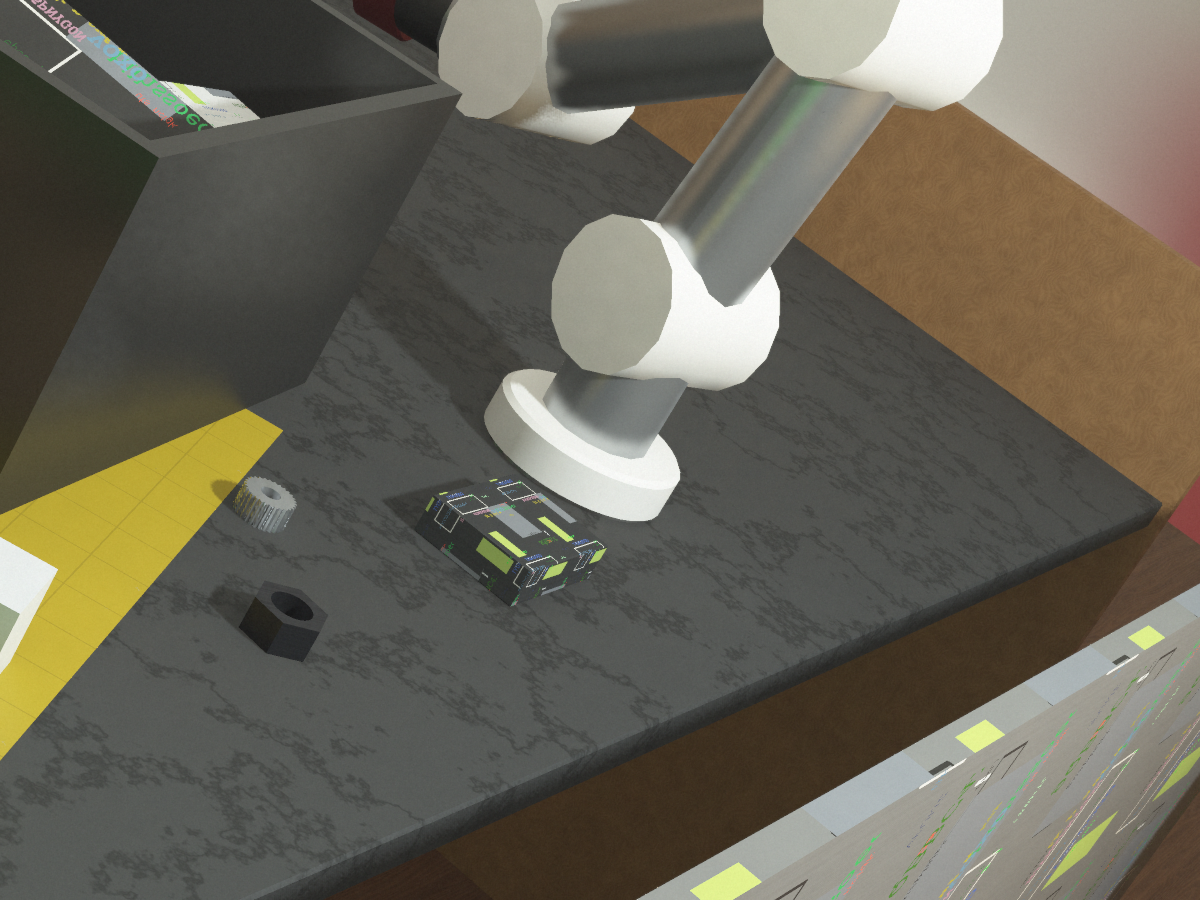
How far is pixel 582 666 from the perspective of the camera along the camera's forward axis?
1526mm

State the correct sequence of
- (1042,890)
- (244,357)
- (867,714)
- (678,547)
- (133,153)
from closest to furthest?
(133,153)
(244,357)
(678,547)
(1042,890)
(867,714)

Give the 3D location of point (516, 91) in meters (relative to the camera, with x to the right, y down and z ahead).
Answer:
(-0.061, -0.261, 1.877)

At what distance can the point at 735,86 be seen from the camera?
1739 mm

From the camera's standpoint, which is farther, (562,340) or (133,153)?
(562,340)

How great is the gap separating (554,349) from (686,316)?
0.310 meters

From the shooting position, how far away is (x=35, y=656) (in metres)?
1.228

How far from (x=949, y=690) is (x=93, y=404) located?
143.2 centimetres

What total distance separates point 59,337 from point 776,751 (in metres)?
1.558

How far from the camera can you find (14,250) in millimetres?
1263

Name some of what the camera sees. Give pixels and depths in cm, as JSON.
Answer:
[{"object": "gear", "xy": [264, 504], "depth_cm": 145.7}, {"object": "box", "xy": [510, 538], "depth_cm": 155.9}]

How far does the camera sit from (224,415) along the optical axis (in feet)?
5.126

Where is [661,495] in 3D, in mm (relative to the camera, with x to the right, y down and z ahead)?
(42, 31, 1755)

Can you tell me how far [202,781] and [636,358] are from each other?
1.834 feet

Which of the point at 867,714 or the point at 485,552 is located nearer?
the point at 485,552

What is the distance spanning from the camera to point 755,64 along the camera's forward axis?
169.8 centimetres

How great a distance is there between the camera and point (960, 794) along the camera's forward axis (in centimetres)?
130.9

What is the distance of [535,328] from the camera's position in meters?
1.995
